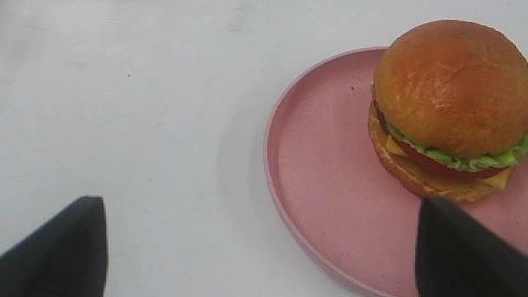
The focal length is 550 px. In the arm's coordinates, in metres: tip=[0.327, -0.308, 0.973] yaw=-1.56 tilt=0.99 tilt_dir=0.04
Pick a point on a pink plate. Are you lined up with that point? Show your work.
Pink plate: pixel (319, 169)
Going straight down, the gripper lands: below the picture
Offset right in the picture: about 0.035 m
Offset up in the picture: about 0.145 m
Picture right, in the arm's axes = (cos(yaw), sin(yaw)) = (cos(-1.56), sin(-1.56)) = (0.011, -1.000)
Picture up, in the arm's axes = (-sin(yaw), cos(yaw)) = (1.000, 0.011)
Move = offset right * picture right + offset up * picture up = 0.035 * (0.011, -1.000) + 0.145 * (1.000, 0.011) = (0.145, -0.033) m
Goal = tip + move = (0.327, -0.308) + (0.145, -0.033) = (0.472, -0.341) m
Length of the move = sqrt(0.145^2 + (-0.033)^2) = 0.149 m
Lined up (within 0.02 m)? 0.149 >= 0.02, so no
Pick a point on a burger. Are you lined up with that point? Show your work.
Burger: pixel (456, 106)
Going straight down, the gripper lands: below the picture
Offset right in the picture: about 0.114 m
Offset up in the picture: about 0.143 m
Picture right, in the arm's axes = (cos(yaw), sin(yaw)) = (cos(-1.56), sin(-1.56)) = (0.011, -1.000)
Picture up, in the arm's axes = (-sin(yaw), cos(yaw)) = (1.000, 0.011)
Move = offset right * picture right + offset up * picture up = 0.114 * (0.011, -1.000) + 0.143 * (1.000, 0.011) = (0.144, -0.112) m
Goal = tip + move = (0.327, -0.308) + (0.144, -0.112) = (0.471, -0.420) m
Length of the move = sqrt(0.144^2 + (-0.112)^2) = 0.182 m
Lined up (within 0.02 m)? 0.182 >= 0.02, so no
